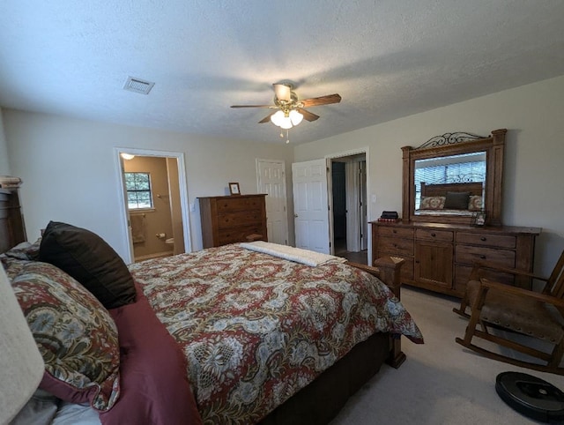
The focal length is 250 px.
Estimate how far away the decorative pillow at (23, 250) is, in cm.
121.7
